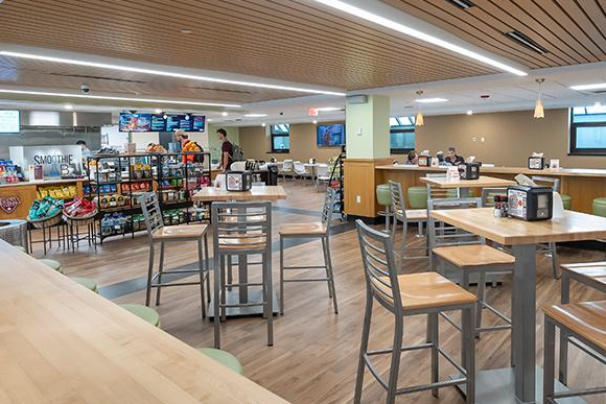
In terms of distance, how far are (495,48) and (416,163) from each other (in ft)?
10.8

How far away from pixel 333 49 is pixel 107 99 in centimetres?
645

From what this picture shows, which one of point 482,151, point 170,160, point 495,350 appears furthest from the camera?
point 482,151

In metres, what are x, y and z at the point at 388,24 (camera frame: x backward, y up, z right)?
(-3.05, 1.40, 0.67)

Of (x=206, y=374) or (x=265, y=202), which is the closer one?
(x=206, y=374)

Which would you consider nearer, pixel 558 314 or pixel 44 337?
pixel 44 337

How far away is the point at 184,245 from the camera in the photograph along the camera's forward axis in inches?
234

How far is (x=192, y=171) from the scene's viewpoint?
294 inches

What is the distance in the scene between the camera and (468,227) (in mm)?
2252

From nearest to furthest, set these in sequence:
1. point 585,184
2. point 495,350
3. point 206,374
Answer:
point 206,374 < point 495,350 < point 585,184

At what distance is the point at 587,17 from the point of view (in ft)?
10.5

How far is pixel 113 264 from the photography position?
5.23m

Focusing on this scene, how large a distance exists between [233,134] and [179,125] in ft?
35.7

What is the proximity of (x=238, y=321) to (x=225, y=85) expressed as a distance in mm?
4283

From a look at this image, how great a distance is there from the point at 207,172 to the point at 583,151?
372 inches

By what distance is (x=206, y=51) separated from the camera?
14.5ft

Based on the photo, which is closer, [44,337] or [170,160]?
[44,337]

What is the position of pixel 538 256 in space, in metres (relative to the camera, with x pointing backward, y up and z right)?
(-5.29, -0.68, 3.06)

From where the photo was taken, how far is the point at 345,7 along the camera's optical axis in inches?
104

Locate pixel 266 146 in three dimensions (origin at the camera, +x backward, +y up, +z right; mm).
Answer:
(-18127, 2554, -1605)

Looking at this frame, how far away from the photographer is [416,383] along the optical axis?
101 inches

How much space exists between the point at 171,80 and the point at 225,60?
1.70 metres

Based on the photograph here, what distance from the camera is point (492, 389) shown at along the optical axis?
2.40 metres
